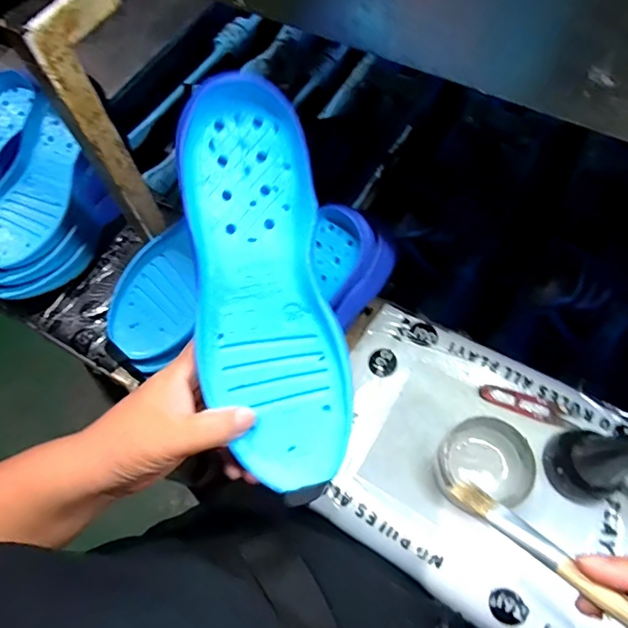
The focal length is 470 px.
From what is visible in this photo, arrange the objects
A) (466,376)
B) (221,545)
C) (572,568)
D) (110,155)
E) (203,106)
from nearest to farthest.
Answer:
(572,568)
(203,106)
(221,545)
(110,155)
(466,376)

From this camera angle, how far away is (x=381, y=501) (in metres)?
0.466

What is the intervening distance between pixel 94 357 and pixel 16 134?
299mm

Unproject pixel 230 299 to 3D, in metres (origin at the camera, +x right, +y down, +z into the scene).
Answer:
(-0.053, -0.009, 0.296)

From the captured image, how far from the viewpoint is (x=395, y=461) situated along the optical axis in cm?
48.5

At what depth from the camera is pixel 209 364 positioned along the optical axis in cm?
29.9

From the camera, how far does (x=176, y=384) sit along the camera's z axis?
11.89 inches

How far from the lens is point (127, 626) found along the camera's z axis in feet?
0.702

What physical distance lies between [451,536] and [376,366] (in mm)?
183

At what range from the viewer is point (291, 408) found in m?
0.304

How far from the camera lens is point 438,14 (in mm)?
469

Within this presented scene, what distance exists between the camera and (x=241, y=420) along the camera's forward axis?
0.291 m

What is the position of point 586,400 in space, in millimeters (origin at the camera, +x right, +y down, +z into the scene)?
(294, 93, 500)

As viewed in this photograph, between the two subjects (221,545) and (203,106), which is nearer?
(203,106)

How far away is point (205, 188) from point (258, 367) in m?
0.117

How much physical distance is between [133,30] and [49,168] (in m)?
0.431

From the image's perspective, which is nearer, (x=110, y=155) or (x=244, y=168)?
(x=244, y=168)

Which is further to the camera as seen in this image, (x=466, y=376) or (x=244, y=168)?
(x=466, y=376)

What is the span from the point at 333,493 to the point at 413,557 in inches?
3.66

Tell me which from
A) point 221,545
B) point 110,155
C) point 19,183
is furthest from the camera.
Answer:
point 19,183

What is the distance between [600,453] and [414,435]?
0.169 meters

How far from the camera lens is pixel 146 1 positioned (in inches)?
32.24

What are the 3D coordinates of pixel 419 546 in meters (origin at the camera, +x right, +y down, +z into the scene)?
(0.101, 0.222, 0.444)
